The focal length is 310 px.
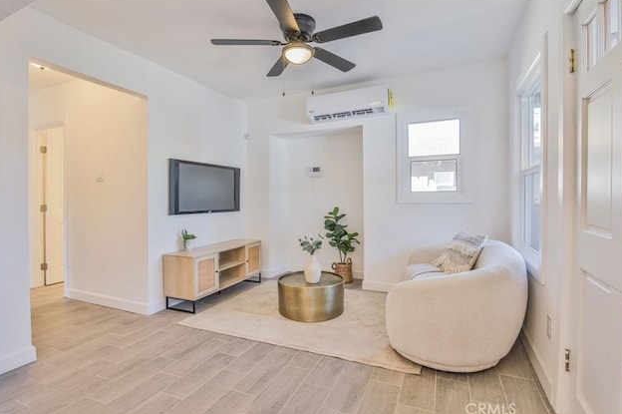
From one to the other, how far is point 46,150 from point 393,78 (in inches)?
191

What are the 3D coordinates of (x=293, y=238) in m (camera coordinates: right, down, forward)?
(-0.28, 0.52, 5.01)

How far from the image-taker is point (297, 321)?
2.96 meters

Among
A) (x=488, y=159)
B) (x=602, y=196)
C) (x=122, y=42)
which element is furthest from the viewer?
(x=488, y=159)

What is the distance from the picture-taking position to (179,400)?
184cm

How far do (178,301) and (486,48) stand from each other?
4290 millimetres

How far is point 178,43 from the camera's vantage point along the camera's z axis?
288cm

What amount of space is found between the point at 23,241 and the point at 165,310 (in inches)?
59.0

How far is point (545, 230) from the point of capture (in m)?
1.94

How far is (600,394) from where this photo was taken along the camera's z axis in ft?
4.31

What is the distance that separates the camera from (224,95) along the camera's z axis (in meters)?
4.36

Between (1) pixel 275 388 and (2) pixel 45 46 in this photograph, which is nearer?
(1) pixel 275 388

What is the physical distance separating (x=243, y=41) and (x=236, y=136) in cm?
230

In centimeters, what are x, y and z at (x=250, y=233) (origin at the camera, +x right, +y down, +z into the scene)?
(-94, 42, 479)

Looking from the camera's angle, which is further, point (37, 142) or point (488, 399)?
point (37, 142)

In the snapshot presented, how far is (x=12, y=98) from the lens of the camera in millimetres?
2188

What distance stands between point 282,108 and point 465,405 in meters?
4.00

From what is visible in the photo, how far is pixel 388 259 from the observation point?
3892 mm

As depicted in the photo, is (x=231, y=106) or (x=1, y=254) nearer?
(x=1, y=254)

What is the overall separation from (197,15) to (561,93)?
255cm

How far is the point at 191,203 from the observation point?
372 centimetres

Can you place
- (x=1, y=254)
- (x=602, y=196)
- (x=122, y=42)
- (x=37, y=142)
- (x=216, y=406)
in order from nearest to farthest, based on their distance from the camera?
(x=602, y=196) < (x=216, y=406) < (x=1, y=254) < (x=122, y=42) < (x=37, y=142)

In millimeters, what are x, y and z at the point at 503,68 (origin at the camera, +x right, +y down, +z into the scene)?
(2093, -1502, 3346)
